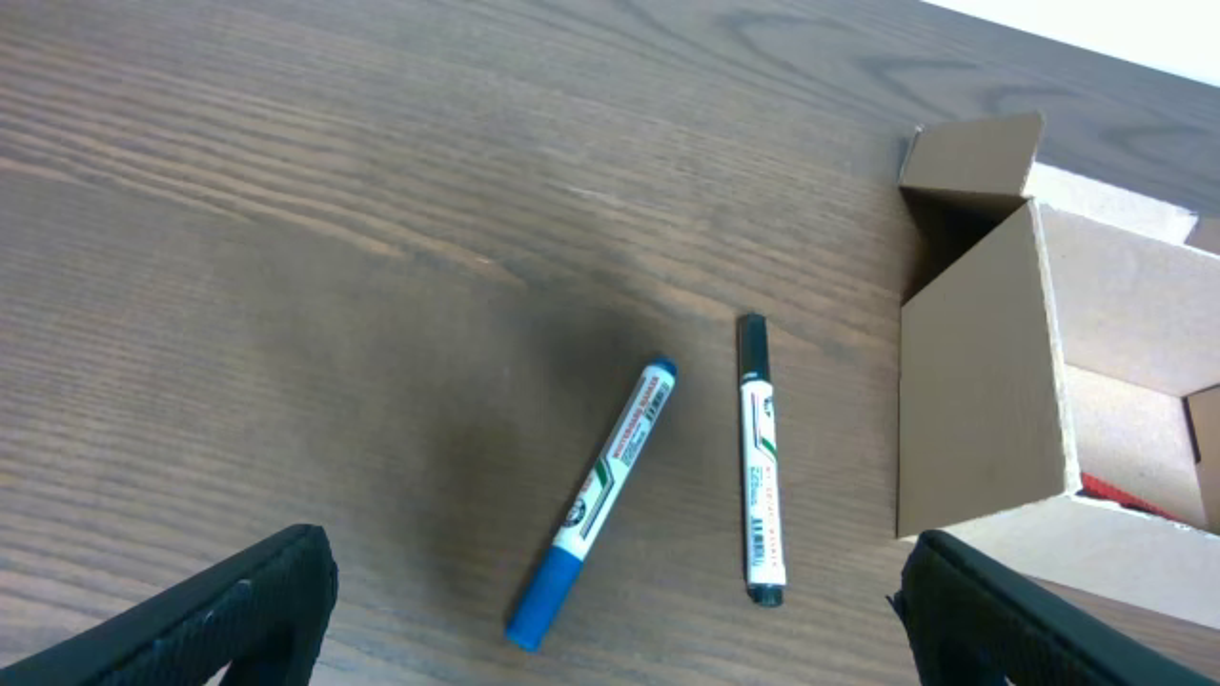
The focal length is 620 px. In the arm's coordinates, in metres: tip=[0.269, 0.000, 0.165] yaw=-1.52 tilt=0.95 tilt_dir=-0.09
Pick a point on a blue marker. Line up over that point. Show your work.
Blue marker: pixel (557, 574)
Spot straight below the gripper: (528, 624)
Gap right in the picture: about 0.011 m
Gap up in the picture: about 0.018 m
Picture right, in the arm's axes = (cos(yaw), sin(yaw)) = (cos(-1.52), sin(-1.52)) = (0.051, -0.999)
Picture up, in the arm's axes = (-sin(yaw), cos(yaw)) = (0.999, 0.051)
Move = gap right * picture right + gap up * picture up = 0.011 * (0.051, -0.999) + 0.018 * (0.999, 0.051) = (0.019, -0.010) m
New position = tip + move = (0.269, 0.000) + (0.019, -0.010) = (0.288, -0.010) m
Length of the move = sqrt(0.019^2 + (-0.010)^2) = 0.021 m
Lined up before the move (within 0.02 m)? 0.021 >= 0.02, so no
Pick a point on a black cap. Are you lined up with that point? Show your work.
Black cap: pixel (752, 326)
Spot straight below the gripper: (528, 624)
Gap right in the picture: about 0.104 m
Gap up in the picture: about 0.142 m
Picture right, in the arm's axes = (cos(yaw), sin(yaw)) = (cos(-1.52), sin(-1.52)) = (0.051, -0.999)
Picture up, in the arm's axes = (-sin(yaw), cos(yaw)) = (0.999, 0.051)
Move = gap right * picture right + gap up * picture up = 0.104 * (0.051, -0.999) + 0.142 * (0.999, 0.051) = (0.147, -0.097) m
New position = tip + move = (0.269, 0.000) + (0.147, -0.097) = (0.416, -0.097) m
Length of the move = sqrt(0.147^2 + (-0.097)^2) = 0.176 m
Lined up (within 0.02 m)? 0.176 >= 0.02, so no
